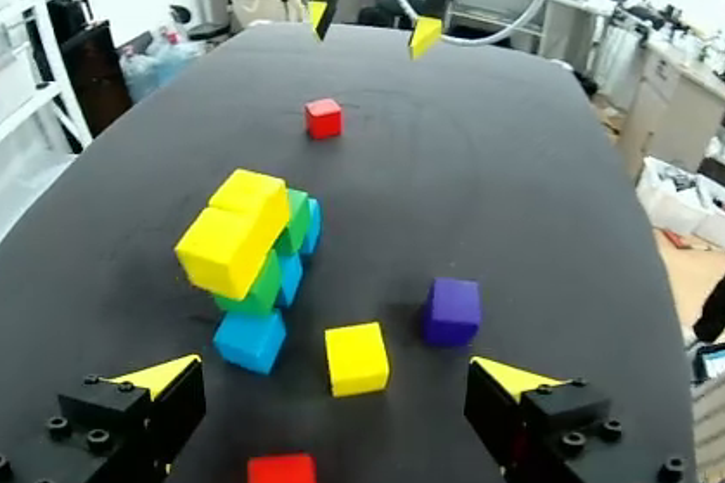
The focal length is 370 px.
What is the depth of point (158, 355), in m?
0.212
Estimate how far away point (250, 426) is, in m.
0.184
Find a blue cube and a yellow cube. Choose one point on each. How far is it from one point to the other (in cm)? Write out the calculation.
Blue cube: at (250, 338), depth ≈ 19.1 cm
Yellow cube: at (357, 350), depth ≈ 18.7 cm
Gap in the image plane ≈ 5.9 cm
Depth gap = 19.1 − 18.7 = 0.4 cm
Distance = √(gap in the image plane² + depth gap²) = √(5.9² + 0.4²) = 5.9 cm
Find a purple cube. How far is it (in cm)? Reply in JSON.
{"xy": [452, 309], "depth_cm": 20.2}
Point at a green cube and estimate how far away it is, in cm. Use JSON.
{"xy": [260, 298], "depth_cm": 18.6}
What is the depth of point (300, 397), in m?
0.197
